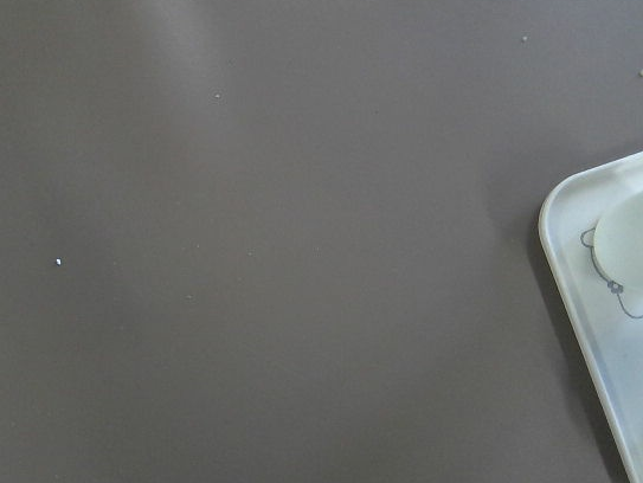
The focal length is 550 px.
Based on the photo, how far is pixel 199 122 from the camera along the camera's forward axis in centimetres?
33.8

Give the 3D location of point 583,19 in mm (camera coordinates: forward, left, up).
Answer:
(369, -173, 147)

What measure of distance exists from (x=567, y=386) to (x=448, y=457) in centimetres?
8.7

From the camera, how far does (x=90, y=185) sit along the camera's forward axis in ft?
1.076

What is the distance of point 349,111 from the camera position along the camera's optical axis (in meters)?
0.348

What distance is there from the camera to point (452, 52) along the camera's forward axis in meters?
0.358

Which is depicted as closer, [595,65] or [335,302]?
[335,302]

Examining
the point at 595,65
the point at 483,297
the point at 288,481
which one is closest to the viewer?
the point at 288,481

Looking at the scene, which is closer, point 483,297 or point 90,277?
point 90,277

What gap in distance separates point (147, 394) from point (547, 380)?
0.242 meters

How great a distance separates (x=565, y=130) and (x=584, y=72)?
0.042 meters

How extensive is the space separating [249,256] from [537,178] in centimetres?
18.9

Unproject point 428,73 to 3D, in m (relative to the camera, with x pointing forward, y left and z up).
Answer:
(0.355, -0.068, 0.107)

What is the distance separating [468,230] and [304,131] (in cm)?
11.9

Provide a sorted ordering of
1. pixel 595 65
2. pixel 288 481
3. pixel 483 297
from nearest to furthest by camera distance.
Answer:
pixel 288 481
pixel 483 297
pixel 595 65

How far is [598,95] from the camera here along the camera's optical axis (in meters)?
0.365

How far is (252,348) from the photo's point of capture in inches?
12.91

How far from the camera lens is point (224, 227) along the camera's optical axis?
1.093 ft

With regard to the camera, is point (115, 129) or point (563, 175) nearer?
point (115, 129)

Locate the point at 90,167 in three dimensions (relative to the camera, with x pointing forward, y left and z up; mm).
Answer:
(329, 140, 45)

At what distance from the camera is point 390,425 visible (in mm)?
331

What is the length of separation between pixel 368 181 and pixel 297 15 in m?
0.116

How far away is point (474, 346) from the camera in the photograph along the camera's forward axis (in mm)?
341
